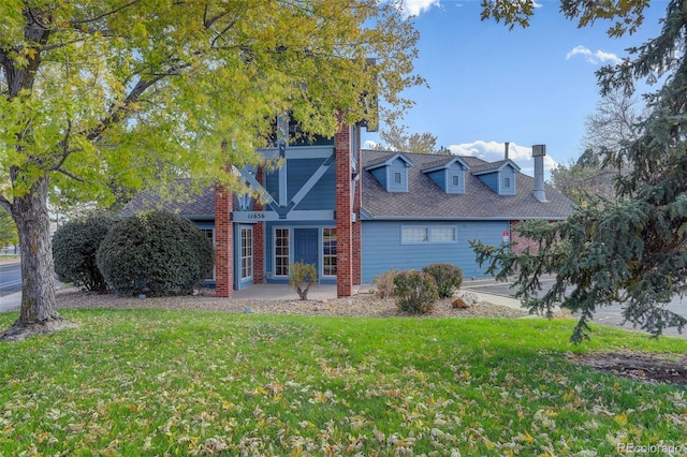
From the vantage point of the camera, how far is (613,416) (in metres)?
3.75

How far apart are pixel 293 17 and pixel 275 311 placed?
6297 mm

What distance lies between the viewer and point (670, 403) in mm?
4055

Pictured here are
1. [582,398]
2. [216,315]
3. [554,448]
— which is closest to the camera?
[554,448]

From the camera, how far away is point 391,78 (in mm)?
9000

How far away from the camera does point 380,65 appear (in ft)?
28.8

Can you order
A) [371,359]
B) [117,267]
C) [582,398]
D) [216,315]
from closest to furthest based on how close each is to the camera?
[582,398]
[371,359]
[216,315]
[117,267]

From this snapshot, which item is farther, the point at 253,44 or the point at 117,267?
the point at 117,267

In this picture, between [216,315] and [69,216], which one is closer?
[216,315]

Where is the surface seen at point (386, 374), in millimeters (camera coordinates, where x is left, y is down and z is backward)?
(-502, 1690, -5043)

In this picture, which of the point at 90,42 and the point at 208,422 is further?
the point at 90,42

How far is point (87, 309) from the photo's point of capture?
10.1m

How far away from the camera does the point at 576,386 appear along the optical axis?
449cm

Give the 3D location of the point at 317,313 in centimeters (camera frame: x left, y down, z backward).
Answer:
(61, 197, -1008)

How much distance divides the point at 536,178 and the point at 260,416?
19862 millimetres

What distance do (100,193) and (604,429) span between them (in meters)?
7.80

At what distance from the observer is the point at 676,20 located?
16.3ft

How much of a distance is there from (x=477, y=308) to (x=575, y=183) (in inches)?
1181

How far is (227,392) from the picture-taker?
4.41m

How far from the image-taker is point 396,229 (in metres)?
16.1

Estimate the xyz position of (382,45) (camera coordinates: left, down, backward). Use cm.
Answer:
(-75, -348, -832)

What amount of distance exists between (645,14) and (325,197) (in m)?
10.8

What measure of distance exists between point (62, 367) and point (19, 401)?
3.76 ft
